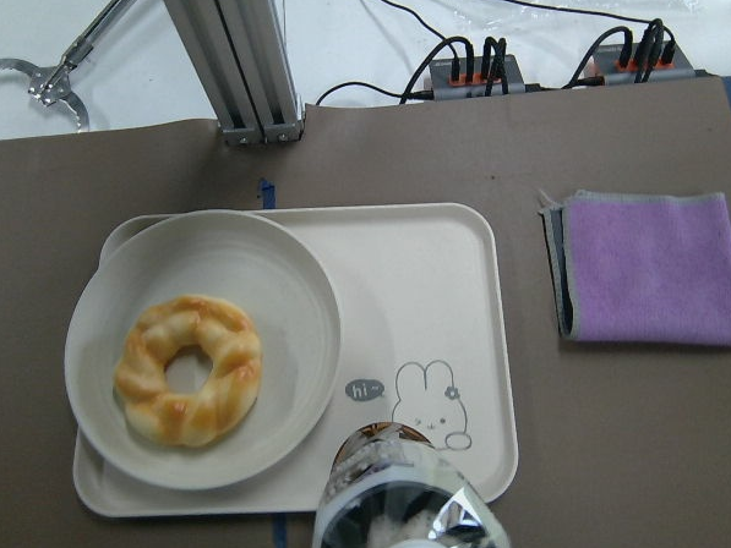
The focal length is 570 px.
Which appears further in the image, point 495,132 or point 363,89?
point 363,89

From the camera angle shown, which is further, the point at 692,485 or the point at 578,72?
the point at 578,72

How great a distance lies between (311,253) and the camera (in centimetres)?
41.6

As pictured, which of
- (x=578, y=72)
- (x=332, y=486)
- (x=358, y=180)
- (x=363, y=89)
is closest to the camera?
(x=332, y=486)

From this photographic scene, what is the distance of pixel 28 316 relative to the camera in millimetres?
442

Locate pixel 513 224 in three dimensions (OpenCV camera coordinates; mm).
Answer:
(119, -40, 454)

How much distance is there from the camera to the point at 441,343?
1.386 ft

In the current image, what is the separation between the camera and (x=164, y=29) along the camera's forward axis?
26.05 inches

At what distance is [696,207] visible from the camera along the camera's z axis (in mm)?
439

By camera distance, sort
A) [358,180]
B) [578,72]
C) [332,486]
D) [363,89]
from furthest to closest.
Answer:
[363,89]
[578,72]
[358,180]
[332,486]

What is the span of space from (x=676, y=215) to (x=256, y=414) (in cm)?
35.2

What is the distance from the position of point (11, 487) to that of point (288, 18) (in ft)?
1.783

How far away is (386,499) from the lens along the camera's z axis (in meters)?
0.176

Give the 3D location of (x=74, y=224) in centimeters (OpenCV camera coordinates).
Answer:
(-24.0, -4.1, 46.6)

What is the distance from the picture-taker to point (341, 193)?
0.467 meters

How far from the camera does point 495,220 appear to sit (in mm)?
455

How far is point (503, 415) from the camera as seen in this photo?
40.2 cm

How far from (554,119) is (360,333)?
249 mm

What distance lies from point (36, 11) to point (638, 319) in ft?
2.418

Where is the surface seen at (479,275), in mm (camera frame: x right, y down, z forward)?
(88, 1, 438)

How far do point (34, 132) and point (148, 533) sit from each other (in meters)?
0.459

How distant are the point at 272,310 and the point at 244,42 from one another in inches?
7.41

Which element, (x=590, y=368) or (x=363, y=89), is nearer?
(x=590, y=368)
